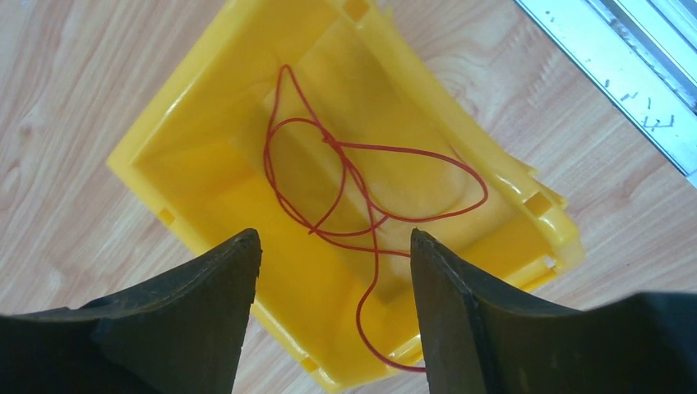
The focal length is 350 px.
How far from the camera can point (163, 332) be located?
0.240 feet

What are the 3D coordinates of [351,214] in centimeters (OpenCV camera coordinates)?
(0.4, 1.2, 21.1)

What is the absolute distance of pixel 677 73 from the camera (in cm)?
18.0

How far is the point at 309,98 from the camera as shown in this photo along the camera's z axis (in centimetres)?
19.8

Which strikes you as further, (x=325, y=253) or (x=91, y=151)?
(x=91, y=151)

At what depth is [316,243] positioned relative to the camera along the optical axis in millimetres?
213

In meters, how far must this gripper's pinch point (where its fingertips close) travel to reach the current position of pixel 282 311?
0.040

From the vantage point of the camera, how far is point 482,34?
6.92 inches

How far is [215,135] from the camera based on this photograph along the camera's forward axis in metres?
0.189

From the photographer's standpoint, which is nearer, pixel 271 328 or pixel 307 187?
pixel 271 328

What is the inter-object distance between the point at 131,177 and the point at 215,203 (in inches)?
1.45

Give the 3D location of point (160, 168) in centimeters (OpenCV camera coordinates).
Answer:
(-8.1, -1.2, 15.3)

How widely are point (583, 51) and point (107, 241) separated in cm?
32.8

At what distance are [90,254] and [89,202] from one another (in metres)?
0.042

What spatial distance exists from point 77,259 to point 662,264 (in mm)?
383

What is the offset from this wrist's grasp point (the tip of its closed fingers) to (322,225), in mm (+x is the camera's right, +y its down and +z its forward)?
(-8, 1, 66)

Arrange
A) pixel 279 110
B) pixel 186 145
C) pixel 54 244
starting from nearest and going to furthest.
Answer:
pixel 186 145 → pixel 279 110 → pixel 54 244

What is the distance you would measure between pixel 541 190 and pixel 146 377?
120 millimetres

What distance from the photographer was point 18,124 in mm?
244

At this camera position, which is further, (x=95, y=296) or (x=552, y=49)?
(x=95, y=296)

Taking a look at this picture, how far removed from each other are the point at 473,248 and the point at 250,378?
192 mm

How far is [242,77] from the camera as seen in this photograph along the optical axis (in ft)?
0.509

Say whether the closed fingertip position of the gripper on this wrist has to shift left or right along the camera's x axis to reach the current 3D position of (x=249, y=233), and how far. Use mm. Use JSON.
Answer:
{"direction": "left", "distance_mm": 32}

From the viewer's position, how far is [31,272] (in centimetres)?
28.0

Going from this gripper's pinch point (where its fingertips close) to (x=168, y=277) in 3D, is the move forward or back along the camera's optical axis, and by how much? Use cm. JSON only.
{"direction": "back", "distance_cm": 5.5}

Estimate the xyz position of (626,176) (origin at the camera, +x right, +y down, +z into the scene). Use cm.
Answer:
(14.5, -1.0, 17.9)

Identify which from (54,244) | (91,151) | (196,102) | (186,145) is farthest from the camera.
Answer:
(54,244)
